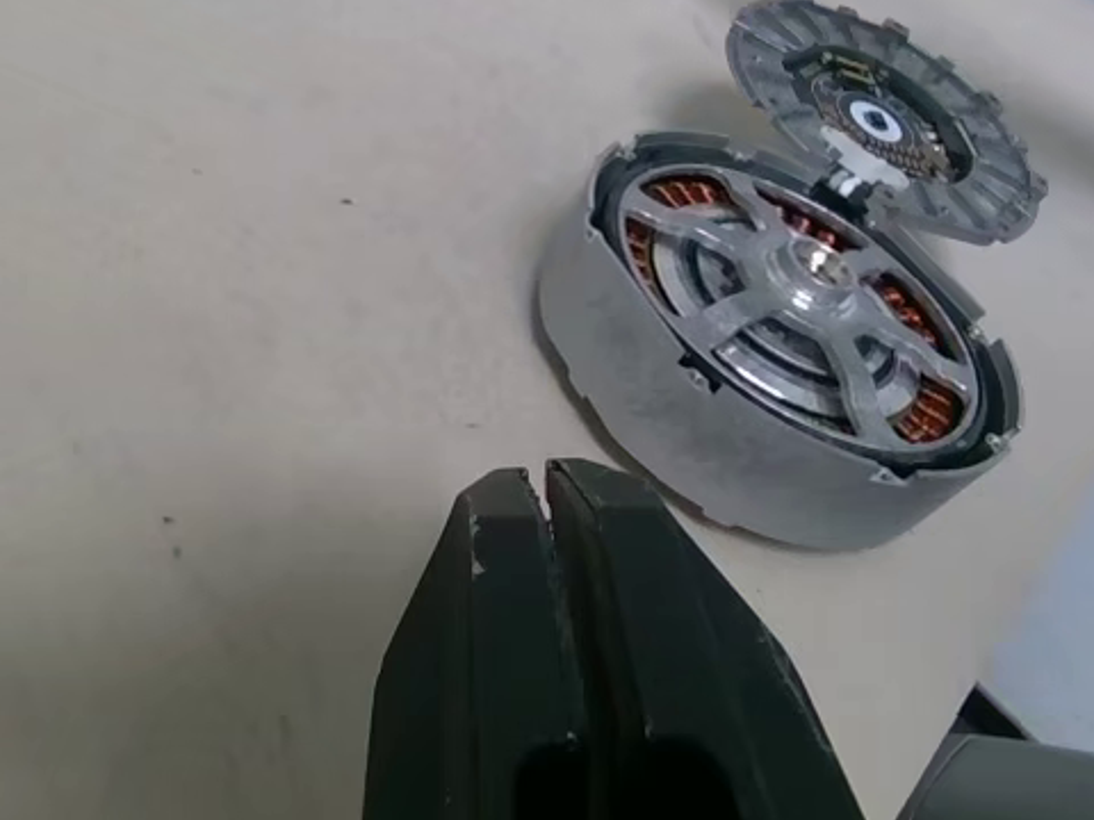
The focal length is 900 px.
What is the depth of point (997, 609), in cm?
16.5
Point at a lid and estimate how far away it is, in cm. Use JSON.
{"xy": [921, 146], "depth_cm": 20.5}
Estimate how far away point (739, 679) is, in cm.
6.6
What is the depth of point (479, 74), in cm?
21.2
